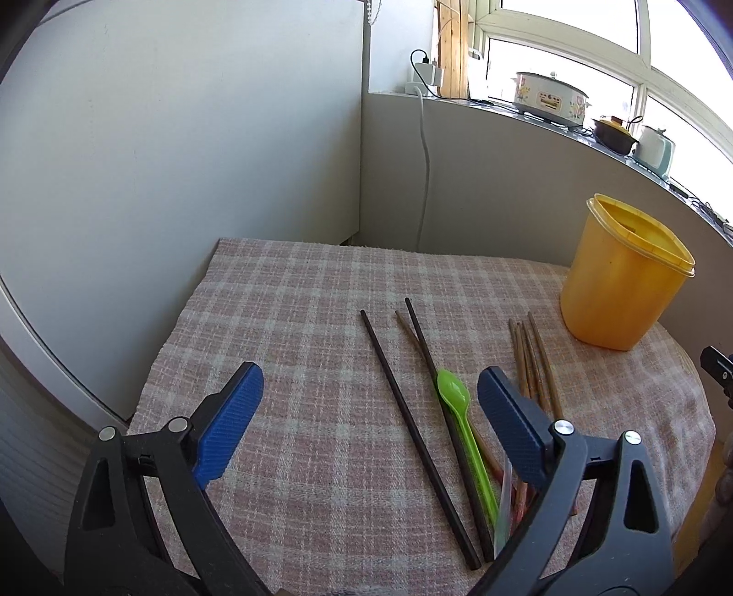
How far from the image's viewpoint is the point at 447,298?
0.297 meters

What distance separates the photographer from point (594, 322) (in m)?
0.227

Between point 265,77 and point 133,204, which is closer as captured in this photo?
point 133,204

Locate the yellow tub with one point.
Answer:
[626,275]

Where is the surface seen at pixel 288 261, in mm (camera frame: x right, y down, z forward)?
(-94, -35, 329)

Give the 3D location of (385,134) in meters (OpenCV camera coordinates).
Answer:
(0.036, -0.293, 0.475)

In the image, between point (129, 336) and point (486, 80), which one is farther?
point (486, 80)

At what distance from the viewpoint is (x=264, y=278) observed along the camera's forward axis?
30.7 cm

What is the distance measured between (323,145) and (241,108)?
180 mm

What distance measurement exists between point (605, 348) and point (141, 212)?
55.5 cm

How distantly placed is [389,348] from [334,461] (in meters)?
0.111

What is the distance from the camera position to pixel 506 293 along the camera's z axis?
307 millimetres

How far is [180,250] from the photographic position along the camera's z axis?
299mm

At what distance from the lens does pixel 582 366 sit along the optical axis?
0.741ft

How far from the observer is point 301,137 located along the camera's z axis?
1.279 ft

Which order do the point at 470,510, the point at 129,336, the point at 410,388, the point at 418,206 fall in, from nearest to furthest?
1. the point at 470,510
2. the point at 410,388
3. the point at 129,336
4. the point at 418,206

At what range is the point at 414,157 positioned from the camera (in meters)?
0.468

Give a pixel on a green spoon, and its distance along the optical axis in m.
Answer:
(463, 427), 0.183 m

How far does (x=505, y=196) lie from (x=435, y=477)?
0.424 m
